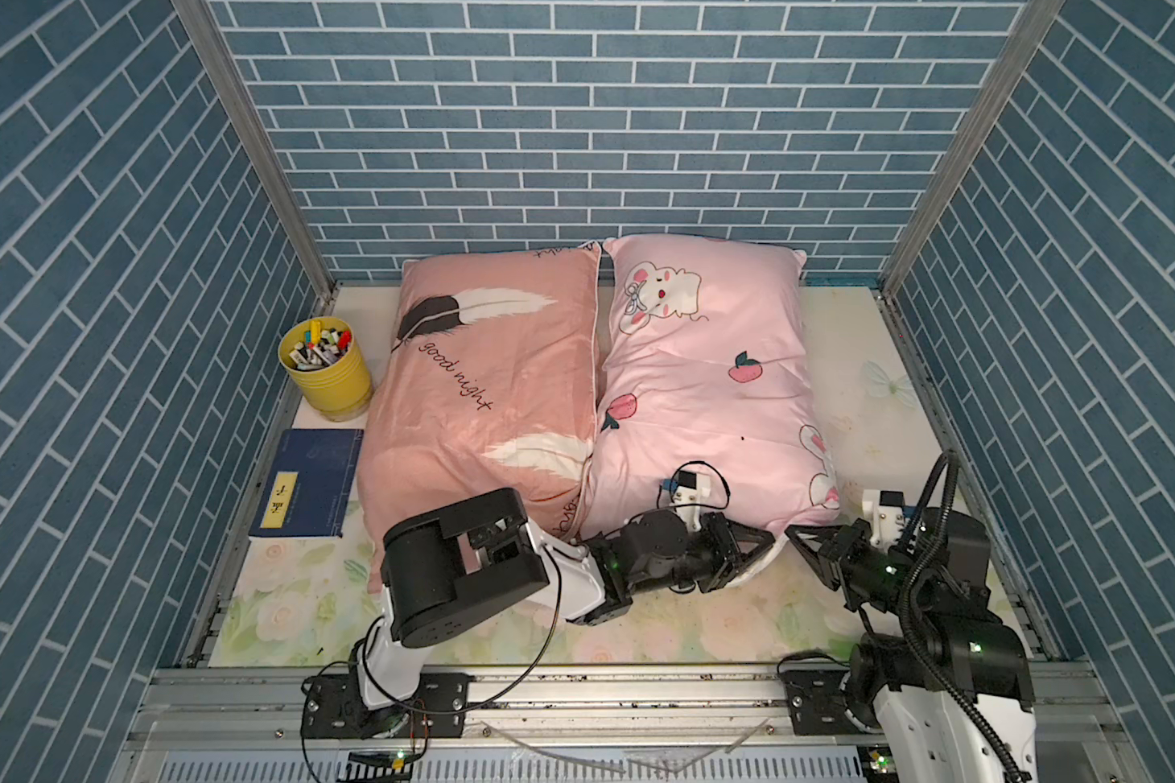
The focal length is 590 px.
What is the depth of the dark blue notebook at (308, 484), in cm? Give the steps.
Physical size ≈ 13.4 cm
Edges: (268, 475), (349, 492)
Size in pixels = √((349 - 268)² + (492 - 475)²) = 83 px
Distance from the camera = focal length · physical size / size in pixels = 590 · 13.4 / 83 = 95.3 cm
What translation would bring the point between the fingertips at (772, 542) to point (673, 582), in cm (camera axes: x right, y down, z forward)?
-13.8, 3.0, -5.3
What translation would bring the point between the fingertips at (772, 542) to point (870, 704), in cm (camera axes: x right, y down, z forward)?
8.0, 14.9, -10.2
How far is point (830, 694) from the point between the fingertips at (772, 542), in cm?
19.8
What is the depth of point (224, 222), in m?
0.927
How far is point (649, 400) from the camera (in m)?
0.897
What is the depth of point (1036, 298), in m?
0.873
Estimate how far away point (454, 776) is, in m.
0.709
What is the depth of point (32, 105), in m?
0.600
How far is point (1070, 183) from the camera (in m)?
0.807
